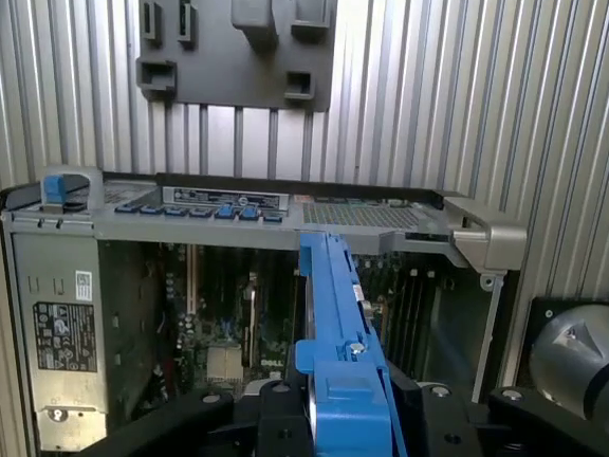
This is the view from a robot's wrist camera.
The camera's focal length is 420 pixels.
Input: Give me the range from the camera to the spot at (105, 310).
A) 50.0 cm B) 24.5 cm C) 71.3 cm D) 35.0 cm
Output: D) 35.0 cm
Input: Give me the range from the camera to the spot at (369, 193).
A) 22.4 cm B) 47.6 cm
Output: B) 47.6 cm
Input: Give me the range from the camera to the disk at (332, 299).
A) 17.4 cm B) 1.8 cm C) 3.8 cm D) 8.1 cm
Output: A) 17.4 cm
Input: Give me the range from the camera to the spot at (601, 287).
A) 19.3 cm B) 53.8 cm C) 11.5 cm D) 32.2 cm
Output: B) 53.8 cm
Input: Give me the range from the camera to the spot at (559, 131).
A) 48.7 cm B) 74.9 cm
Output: A) 48.7 cm
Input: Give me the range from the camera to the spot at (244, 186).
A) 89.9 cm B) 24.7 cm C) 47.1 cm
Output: C) 47.1 cm
